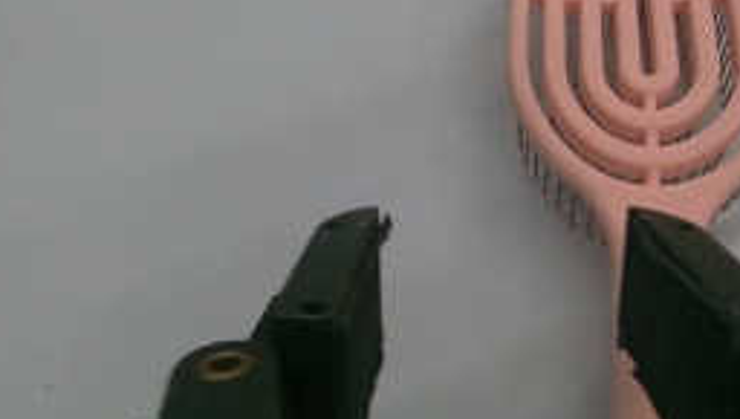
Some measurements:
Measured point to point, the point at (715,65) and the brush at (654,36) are 1.7 cm apart.
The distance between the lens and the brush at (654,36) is 15.9 cm.
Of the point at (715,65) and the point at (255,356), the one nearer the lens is the point at (255,356).
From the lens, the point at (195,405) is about 6.5 cm away.
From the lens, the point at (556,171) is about 15.2 cm away.
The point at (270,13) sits 22.7 cm from the camera.
